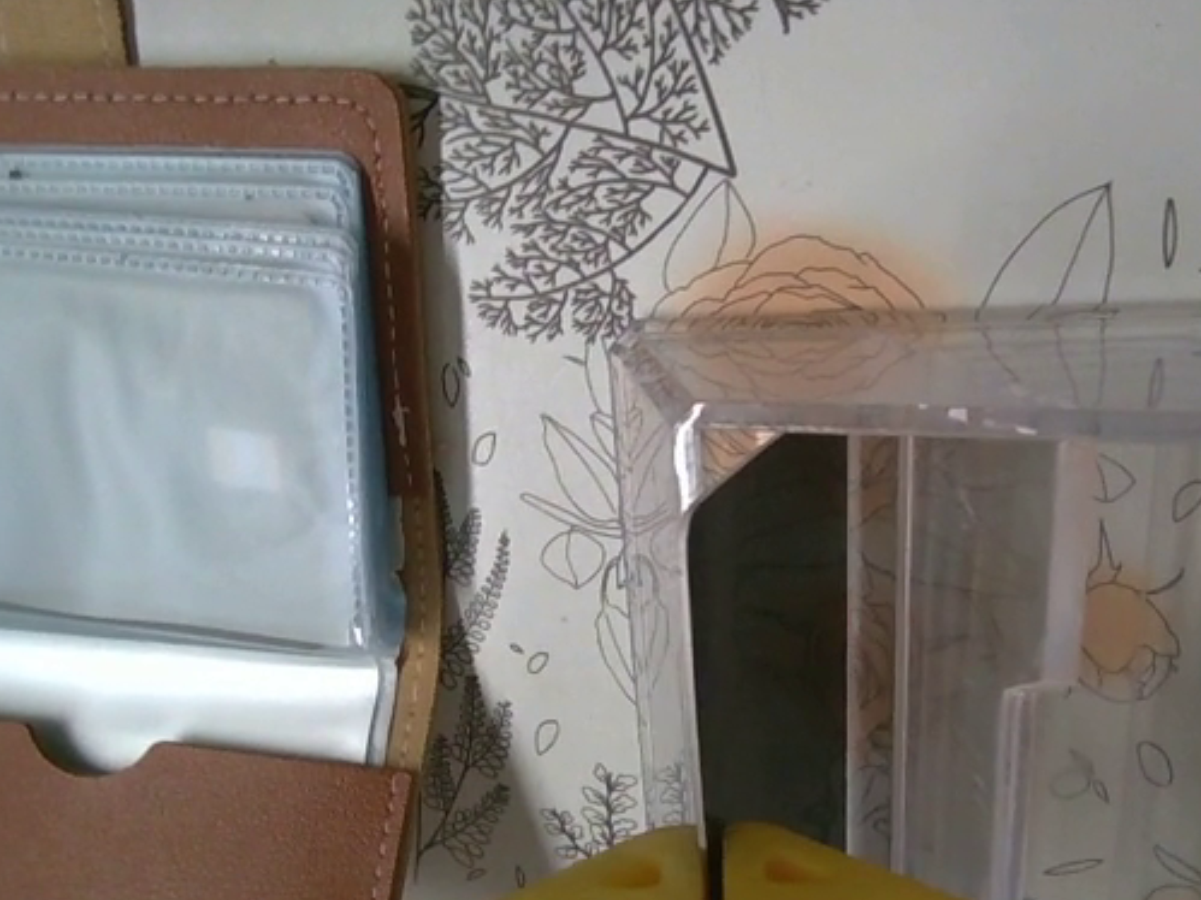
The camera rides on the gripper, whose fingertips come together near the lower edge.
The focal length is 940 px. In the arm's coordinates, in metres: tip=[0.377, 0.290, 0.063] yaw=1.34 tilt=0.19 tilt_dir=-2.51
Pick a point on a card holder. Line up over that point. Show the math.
Card holder: at (164, 898)
Where the gripper would land: (753, 649)
Offset right in the picture ≈ -0.086 m
Offset up in the picture ≈ -0.035 m
Picture right, in the arm's axes = (cos(yaw), sin(yaw)) = (cos(1.34), sin(1.34)) = (0.229, 0.973)
Picture up, in the arm's axes = (-sin(yaw), cos(yaw)) = (-0.973, 0.229)
Move = offset right · picture right + offset up · picture up = -0.086 · (0.229, 0.973) + (-0.035) · (-0.973, 0.229) = (0.014, -0.092) m
Target = tip + move = (0.377, 0.290) + (0.014, -0.092) = (0.391, 0.198) m
Length of the move = √(0.014² + (-0.092)²) = 0.093 m
Lined up before moving (within 0.02 m)? 0.093 ≥ 0.02, so no
